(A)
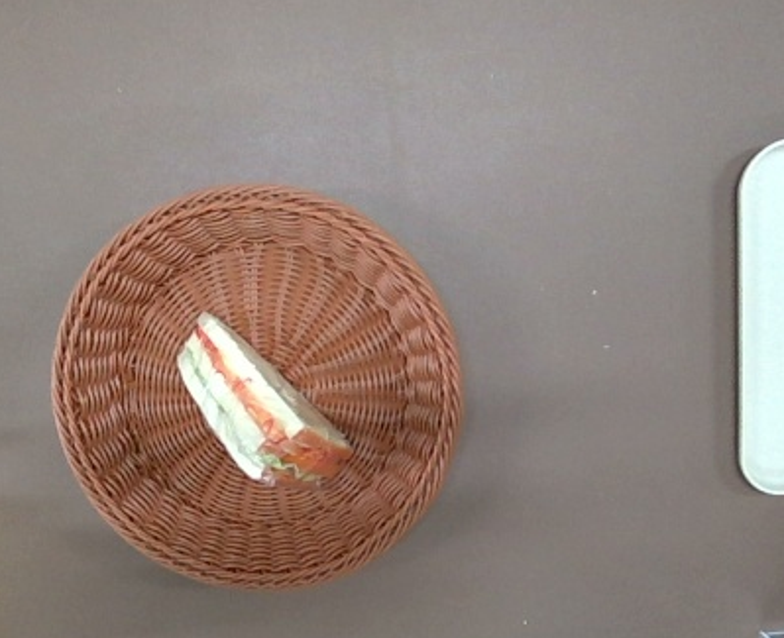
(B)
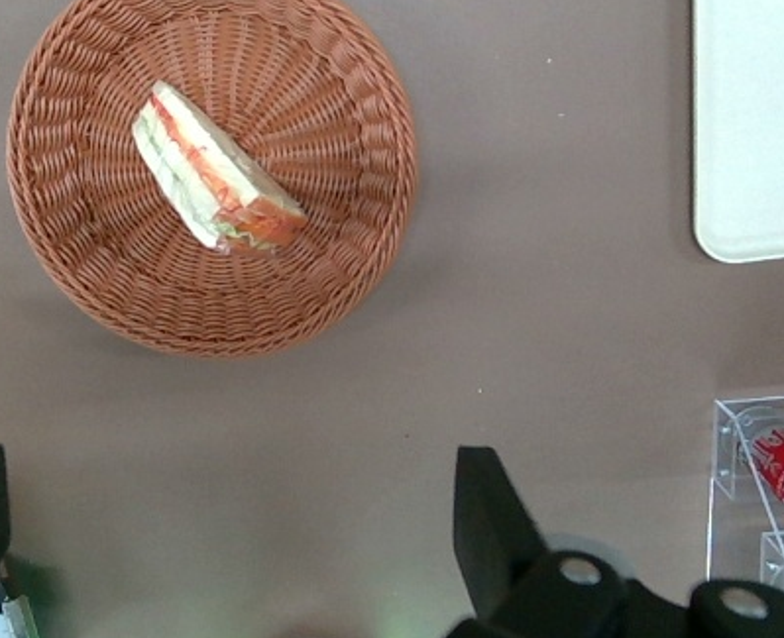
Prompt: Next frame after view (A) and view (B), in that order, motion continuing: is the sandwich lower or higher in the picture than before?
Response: higher

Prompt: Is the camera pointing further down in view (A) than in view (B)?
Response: no

